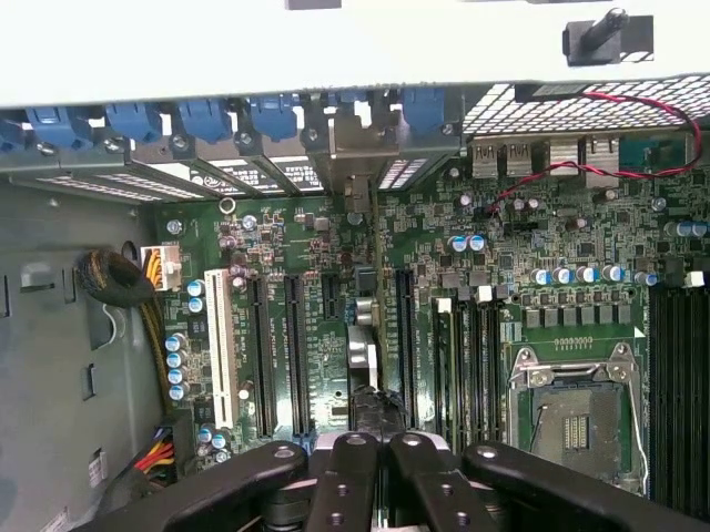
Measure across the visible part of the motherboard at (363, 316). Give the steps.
Actual size ≈ 27.4 cm
Opposite edges: (163, 307), (647, 329)
Size in the image = √((647 − 163)² + (329 − 307)²) = 484 px
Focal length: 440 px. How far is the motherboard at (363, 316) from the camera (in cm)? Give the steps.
Depth = focal length × actual size ÷ size in the image = 440 × 27.4 ÷ 484 = 24.9 cm
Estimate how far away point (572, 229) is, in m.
0.239
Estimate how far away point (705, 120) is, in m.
0.193
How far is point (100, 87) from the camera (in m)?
0.091
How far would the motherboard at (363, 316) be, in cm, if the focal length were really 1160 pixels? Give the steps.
Depth = focal length × actual size ÷ size in the image = 1160 × 27.4 ÷ 484 = 65.7 cm
